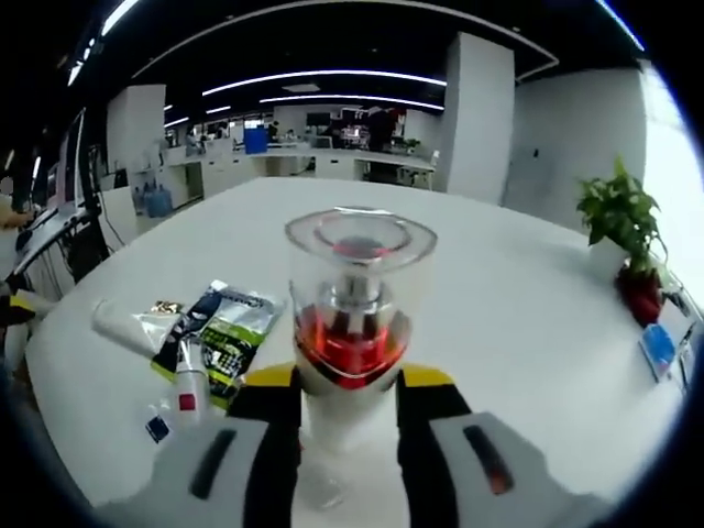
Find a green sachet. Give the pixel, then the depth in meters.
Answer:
(229, 330), 0.219 meters

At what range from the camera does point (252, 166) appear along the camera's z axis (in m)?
2.292

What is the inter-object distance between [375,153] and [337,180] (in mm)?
2226

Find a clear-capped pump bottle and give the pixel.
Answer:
(354, 330)

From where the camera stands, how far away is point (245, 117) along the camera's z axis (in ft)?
14.548

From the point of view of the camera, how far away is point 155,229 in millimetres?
451

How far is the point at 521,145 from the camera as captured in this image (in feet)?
7.122

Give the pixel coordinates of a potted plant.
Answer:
(622, 237)

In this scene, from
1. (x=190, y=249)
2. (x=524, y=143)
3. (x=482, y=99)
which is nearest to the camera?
(x=190, y=249)

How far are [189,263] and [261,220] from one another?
0.684 feet

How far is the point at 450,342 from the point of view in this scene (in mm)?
228

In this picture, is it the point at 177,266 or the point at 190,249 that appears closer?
the point at 177,266

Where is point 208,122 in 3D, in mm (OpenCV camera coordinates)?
(-3471, -3452, 4104)

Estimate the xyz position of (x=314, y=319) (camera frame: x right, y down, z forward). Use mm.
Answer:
(-11, 18, 72)

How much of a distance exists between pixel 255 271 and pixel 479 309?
32.6cm

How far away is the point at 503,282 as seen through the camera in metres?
0.338

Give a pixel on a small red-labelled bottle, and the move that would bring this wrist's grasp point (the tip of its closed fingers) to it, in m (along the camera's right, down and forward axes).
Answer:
(188, 391), offset (-0.135, 0.043, -0.003)

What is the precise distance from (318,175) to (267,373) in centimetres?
230.3

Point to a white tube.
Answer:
[130,329]

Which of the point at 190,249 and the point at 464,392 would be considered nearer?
the point at 464,392

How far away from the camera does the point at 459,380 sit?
18.6 centimetres

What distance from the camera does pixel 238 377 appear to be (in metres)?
0.173

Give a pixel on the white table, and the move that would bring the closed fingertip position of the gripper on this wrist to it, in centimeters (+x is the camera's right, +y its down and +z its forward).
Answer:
(517, 330), offset (21.2, 3.5, 11.0)
